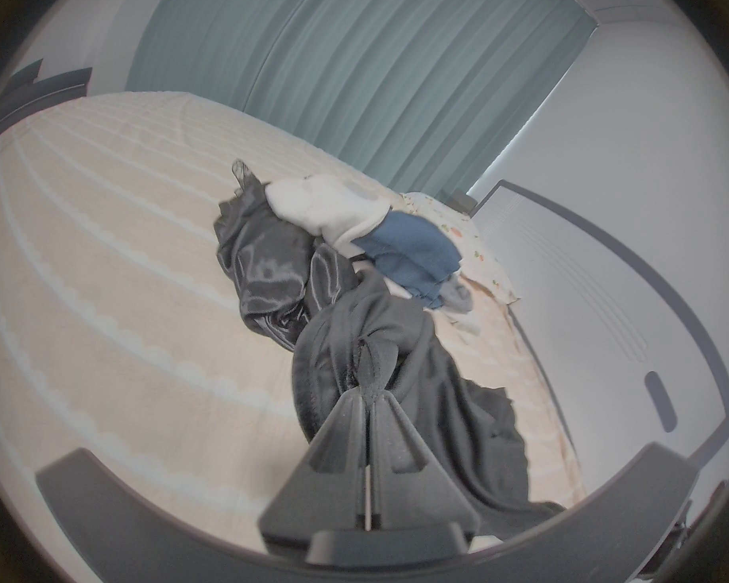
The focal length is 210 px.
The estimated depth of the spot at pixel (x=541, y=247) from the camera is 61.8 cm.
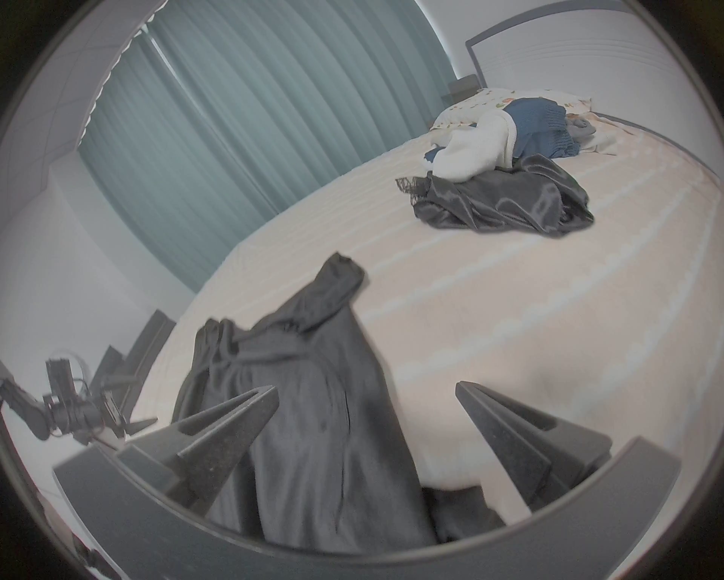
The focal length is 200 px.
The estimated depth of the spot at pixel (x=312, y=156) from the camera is 122.9 cm.
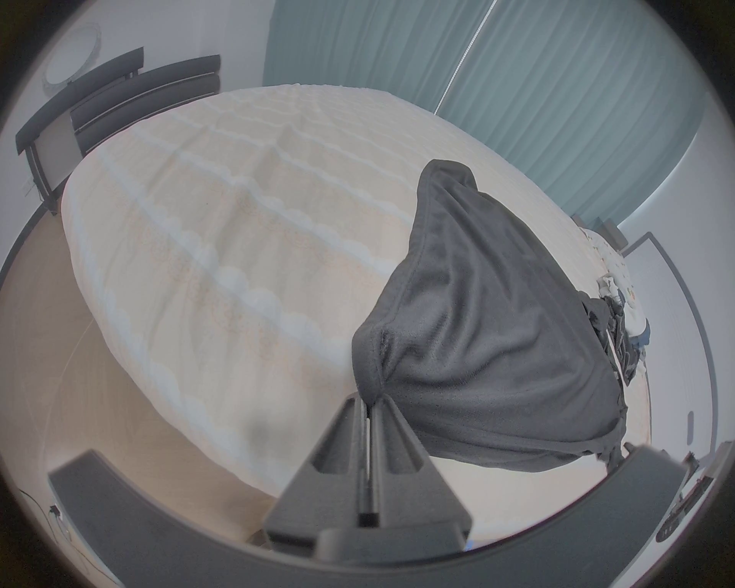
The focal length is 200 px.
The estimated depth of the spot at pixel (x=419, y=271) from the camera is 15.3 cm.
